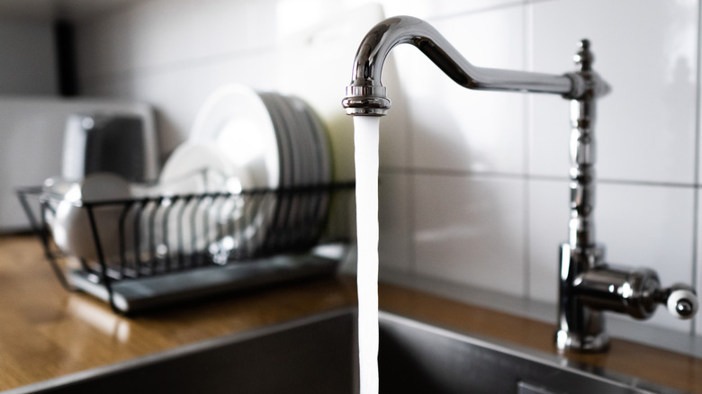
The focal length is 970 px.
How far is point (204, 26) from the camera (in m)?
1.56
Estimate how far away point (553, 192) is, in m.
1.07
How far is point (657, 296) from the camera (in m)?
0.91
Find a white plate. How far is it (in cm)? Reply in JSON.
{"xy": [241, 132], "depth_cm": 124.9}
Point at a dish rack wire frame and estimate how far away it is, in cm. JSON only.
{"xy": [197, 257], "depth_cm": 120.8}
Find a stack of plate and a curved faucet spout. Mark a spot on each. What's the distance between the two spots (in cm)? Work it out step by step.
Stack of plate: at (257, 160), depth ≈ 122.3 cm
Curved faucet spout: at (448, 63), depth ≈ 85.1 cm
Gap across the image ≈ 21.6 cm
Depth gap = 122.3 - 85.1 = 37.2 cm
Distance = sqrt(gap across the image^2 + depth gap^2) = sqrt(21.6^2 + 37.2^2) = 43.0 cm
